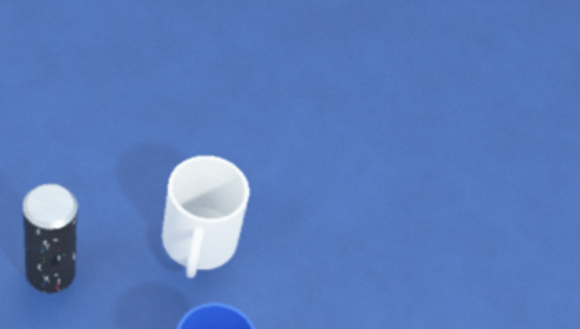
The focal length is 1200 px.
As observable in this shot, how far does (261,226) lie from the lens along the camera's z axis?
1.348 metres

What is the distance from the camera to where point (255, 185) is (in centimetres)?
138.1

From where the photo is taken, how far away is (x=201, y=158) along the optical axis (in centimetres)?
127.3

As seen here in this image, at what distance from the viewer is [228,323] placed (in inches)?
46.34

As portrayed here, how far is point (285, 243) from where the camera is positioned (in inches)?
52.76

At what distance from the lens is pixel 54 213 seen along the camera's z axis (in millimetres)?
1155

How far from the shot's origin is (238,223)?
1264mm

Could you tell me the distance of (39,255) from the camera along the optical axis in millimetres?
1190
